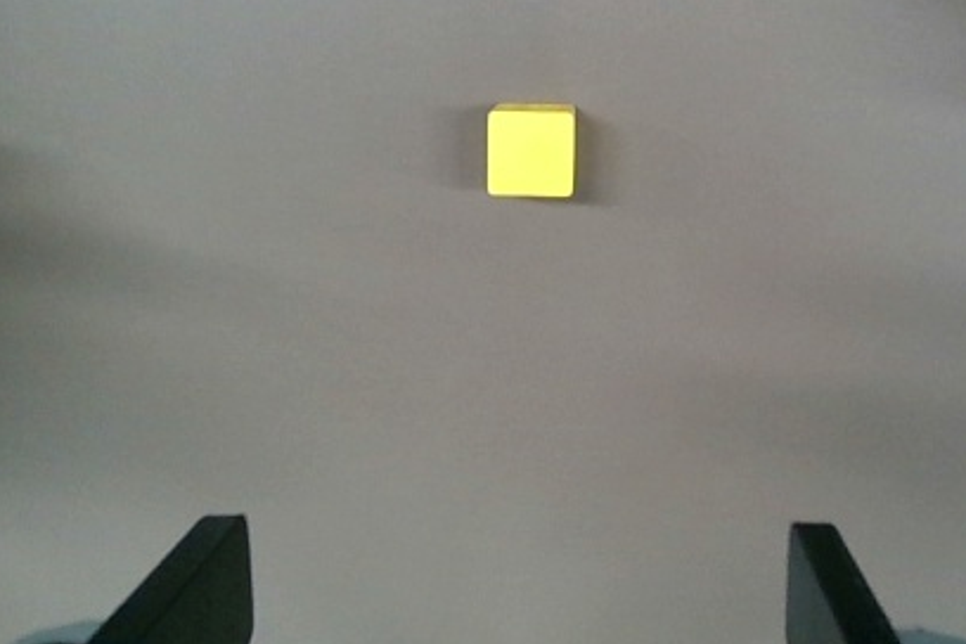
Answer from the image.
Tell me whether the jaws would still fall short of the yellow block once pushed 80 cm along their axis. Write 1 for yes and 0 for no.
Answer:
0
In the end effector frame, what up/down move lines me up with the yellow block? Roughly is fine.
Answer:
Up by 6 cm.
